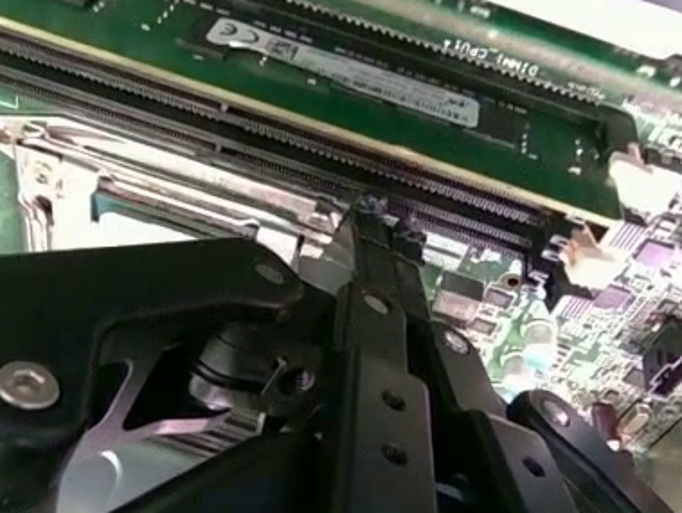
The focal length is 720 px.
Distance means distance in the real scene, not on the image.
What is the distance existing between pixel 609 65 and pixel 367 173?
0.169 ft

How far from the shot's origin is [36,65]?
155mm

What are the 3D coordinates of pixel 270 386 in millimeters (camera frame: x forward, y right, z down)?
(108, -11, 20)

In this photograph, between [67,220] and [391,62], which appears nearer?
[391,62]

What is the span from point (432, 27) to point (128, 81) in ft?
0.21

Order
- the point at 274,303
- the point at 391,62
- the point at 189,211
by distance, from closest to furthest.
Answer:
the point at 274,303
the point at 391,62
the point at 189,211

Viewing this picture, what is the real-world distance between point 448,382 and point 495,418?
13 millimetres

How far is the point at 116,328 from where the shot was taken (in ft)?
0.28

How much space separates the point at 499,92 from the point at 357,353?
0.06 metres

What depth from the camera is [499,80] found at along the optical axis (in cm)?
13.4

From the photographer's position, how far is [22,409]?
6.7 cm

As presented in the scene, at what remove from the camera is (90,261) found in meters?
0.10

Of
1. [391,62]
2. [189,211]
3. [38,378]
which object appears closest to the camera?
[38,378]

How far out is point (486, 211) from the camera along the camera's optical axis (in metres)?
0.16

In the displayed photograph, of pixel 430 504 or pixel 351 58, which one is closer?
pixel 430 504

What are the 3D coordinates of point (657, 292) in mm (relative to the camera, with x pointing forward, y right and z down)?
(163, 71, 8)

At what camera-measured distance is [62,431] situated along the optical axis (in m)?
0.07

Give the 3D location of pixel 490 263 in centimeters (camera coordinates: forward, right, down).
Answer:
(16.7, 3.4, 0.2)

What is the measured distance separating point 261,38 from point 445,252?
6.8 centimetres

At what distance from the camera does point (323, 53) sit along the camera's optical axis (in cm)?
12.7

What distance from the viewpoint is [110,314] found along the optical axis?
86 mm

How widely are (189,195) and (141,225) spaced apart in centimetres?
1.4

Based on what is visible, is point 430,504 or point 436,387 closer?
point 430,504
